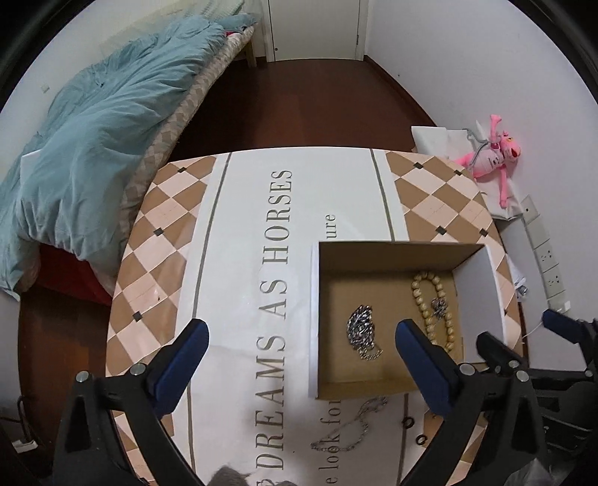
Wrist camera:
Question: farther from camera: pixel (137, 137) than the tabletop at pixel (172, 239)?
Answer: Yes.

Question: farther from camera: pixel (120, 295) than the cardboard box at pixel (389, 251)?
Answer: Yes.

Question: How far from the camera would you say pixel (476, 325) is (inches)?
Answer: 7.0 inches.

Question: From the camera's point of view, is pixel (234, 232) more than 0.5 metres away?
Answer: No.

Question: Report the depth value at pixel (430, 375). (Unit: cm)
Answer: 7.1 centimetres.

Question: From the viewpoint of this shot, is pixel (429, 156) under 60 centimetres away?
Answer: Yes.

